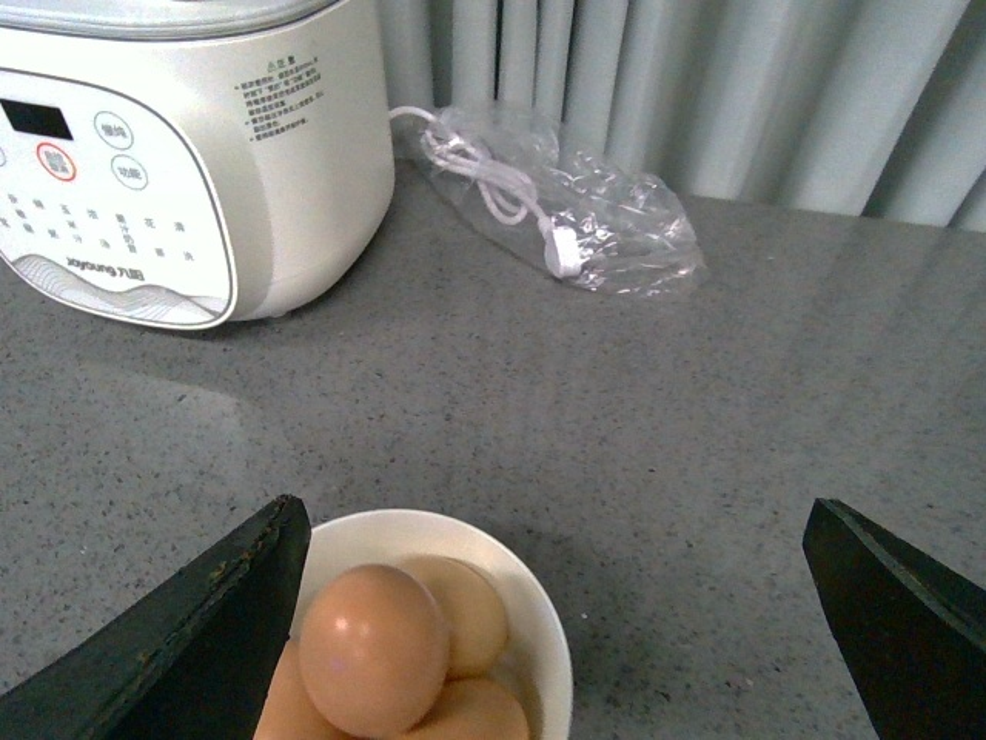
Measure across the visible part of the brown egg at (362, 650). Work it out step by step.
Real span ≈ 4.1 cm
Edges: (301, 650), (447, 650)
Span in pixels = 447 − 301 = 146 px
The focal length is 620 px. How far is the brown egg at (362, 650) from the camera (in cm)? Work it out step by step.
Depth = focal length × real span / span in pixels = 620 × 4.1 / 146 = 17.4 cm
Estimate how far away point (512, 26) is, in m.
0.457
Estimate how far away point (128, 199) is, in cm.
28.5
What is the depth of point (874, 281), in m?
0.451
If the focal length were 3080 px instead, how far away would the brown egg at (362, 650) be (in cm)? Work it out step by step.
Depth = focal length × real span / span in pixels = 3080 × 4.1 / 146 = 86.5 cm
